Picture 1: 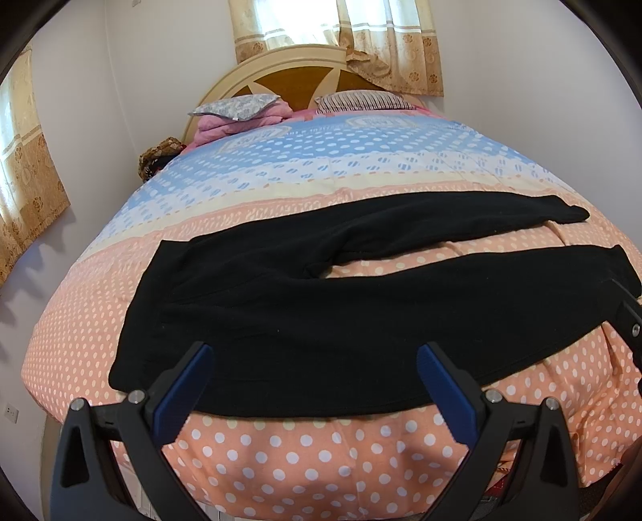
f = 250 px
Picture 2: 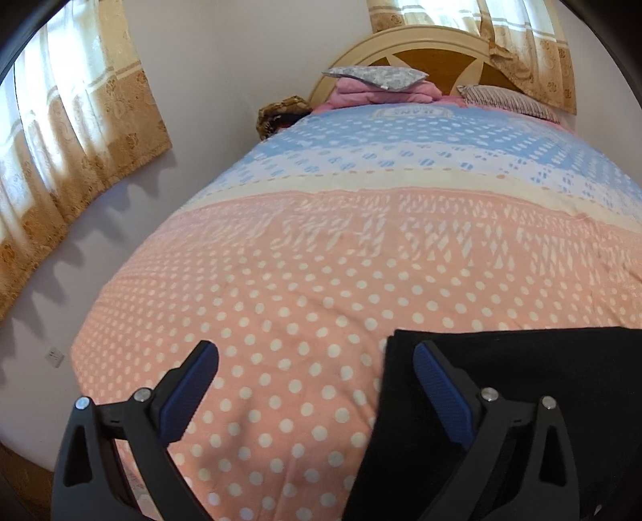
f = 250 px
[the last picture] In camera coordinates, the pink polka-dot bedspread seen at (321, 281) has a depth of 22.9 centimeters.
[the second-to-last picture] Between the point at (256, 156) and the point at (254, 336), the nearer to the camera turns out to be the point at (254, 336).
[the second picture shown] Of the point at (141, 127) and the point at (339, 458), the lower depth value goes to the point at (339, 458).
